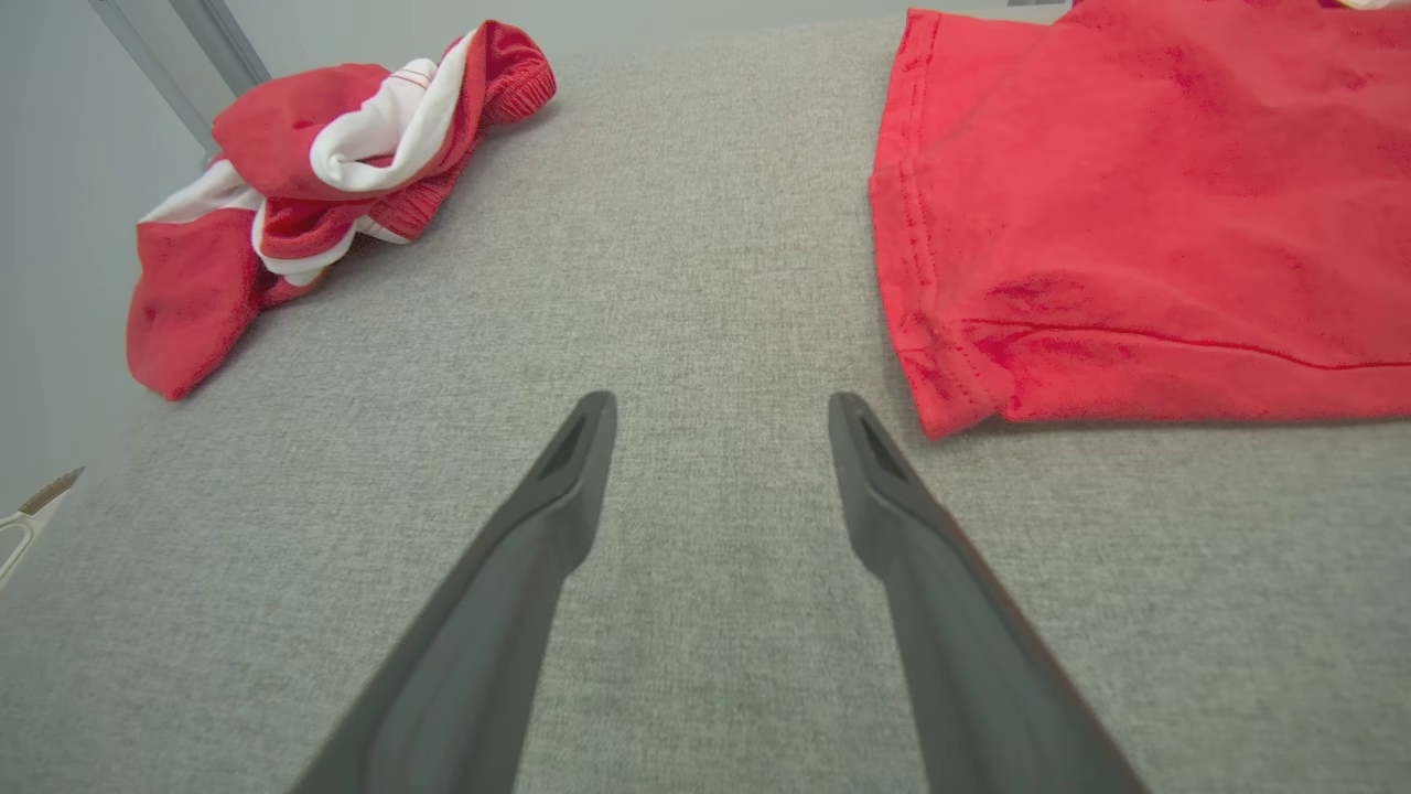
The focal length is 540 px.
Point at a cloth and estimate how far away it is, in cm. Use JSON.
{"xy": [349, 139], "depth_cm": 18.0}
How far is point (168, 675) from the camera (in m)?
0.131
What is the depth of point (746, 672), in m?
0.116
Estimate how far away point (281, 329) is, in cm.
20.2
